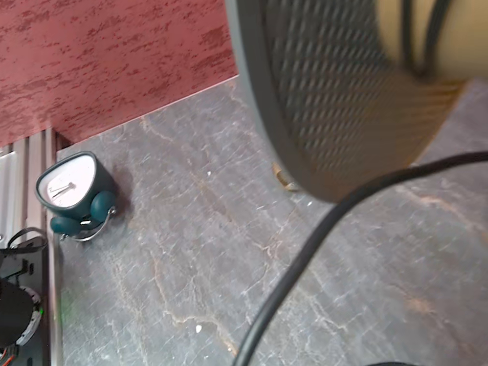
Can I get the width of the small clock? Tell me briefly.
That'd be about 83 mm.
